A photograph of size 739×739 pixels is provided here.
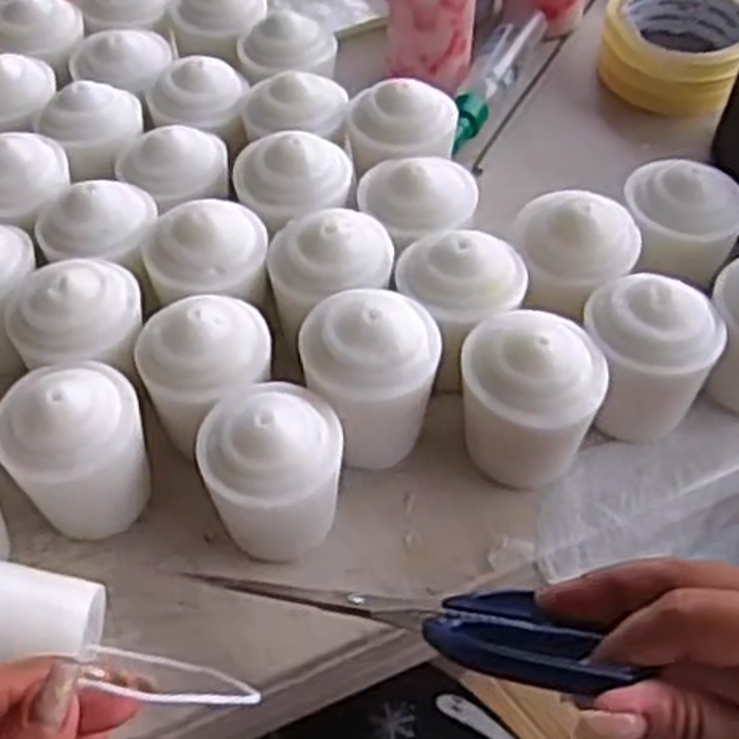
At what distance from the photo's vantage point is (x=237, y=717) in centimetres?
39.8

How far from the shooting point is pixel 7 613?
351 millimetres

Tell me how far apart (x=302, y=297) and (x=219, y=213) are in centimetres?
5.7

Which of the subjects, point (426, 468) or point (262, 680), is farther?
point (426, 468)

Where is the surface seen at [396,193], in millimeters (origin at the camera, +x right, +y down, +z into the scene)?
(13, -84, 471)

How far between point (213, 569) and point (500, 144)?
1.032 feet

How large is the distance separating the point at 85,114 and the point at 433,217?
19.7cm

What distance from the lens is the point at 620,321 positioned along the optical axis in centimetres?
41.9

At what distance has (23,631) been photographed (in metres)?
0.349

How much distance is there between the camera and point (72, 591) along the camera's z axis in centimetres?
36.4

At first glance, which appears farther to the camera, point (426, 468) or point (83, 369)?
point (426, 468)

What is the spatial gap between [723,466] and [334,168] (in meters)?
0.229

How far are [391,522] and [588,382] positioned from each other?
0.104 meters

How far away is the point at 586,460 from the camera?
1.486ft

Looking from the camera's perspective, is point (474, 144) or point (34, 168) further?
point (474, 144)

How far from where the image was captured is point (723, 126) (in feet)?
1.862

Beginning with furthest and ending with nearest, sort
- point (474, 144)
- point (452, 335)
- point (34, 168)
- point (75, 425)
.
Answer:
point (474, 144), point (34, 168), point (452, 335), point (75, 425)

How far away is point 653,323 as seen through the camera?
1.352 feet

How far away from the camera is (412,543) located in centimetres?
43.2

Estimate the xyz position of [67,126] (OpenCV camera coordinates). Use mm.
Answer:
(-159, -128, 512)

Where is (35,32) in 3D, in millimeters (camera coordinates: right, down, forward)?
(-196, -197, 565)

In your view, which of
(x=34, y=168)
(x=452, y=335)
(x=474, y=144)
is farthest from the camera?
(x=474, y=144)

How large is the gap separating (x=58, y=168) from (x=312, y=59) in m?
0.164
